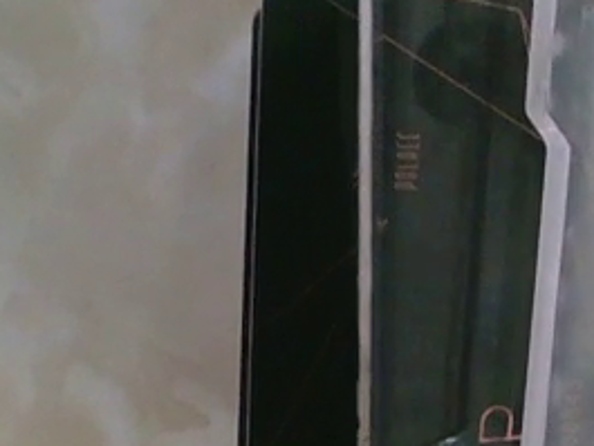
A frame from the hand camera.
**Question:** Pixel (294, 223) and pixel (81, 263): how much farther off is the second one?
**Answer:** 4.0 inches

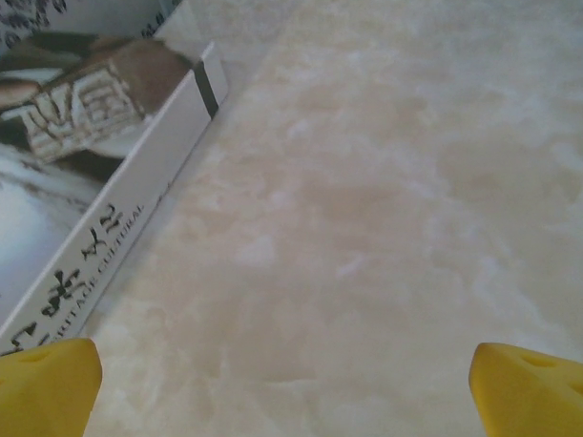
**Question:** Pixel (343, 374) and pixel (382, 172): how much farther off is the second one?
**Answer:** 2.4 inches

